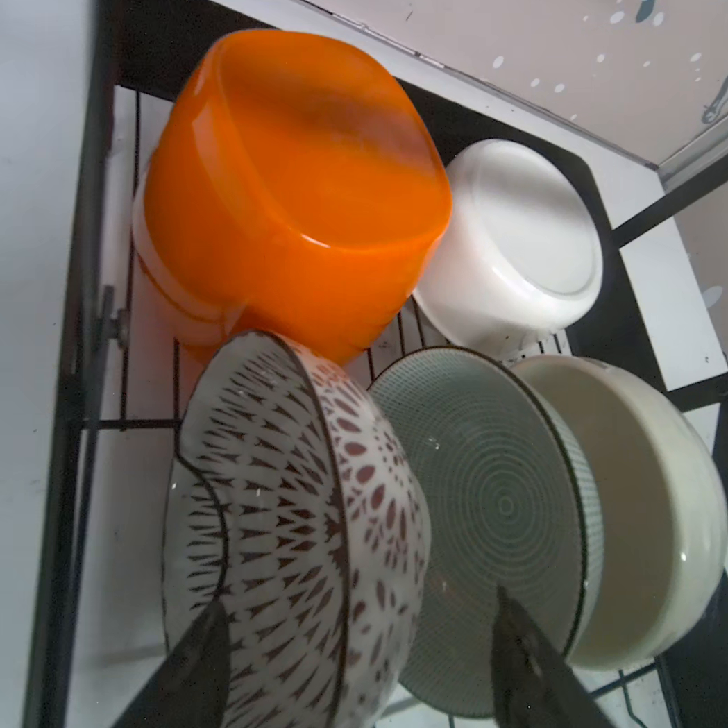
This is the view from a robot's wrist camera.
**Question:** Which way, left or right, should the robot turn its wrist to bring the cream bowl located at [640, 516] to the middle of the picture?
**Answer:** Right

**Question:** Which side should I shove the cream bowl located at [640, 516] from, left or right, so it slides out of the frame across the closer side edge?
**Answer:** Left

